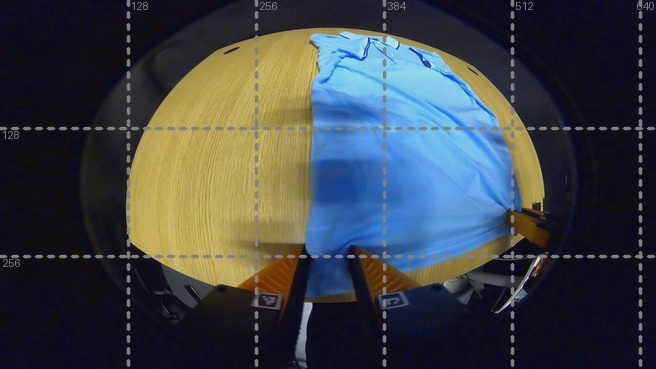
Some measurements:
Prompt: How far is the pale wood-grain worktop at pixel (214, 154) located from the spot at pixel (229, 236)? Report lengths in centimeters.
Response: 11.5 cm.

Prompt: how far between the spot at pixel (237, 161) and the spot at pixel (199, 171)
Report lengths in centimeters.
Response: 6.3 cm.

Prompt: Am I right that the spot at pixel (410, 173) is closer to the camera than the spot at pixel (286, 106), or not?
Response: Yep.

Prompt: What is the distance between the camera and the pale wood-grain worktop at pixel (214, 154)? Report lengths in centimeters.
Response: 16.6 cm.

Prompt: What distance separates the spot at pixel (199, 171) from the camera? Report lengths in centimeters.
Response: 16.1 cm.

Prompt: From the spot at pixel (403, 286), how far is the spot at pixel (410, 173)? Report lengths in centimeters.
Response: 12.3 cm.

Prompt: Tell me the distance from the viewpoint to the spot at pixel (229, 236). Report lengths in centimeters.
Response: 14.8 cm.

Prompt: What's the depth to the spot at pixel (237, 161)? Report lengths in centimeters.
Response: 16.4 cm.

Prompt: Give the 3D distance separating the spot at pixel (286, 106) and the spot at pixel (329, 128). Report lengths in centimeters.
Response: 7.0 cm.

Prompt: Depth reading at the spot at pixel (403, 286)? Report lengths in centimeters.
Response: 7.5 cm.

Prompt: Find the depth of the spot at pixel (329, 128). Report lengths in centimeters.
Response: 16.7 cm.

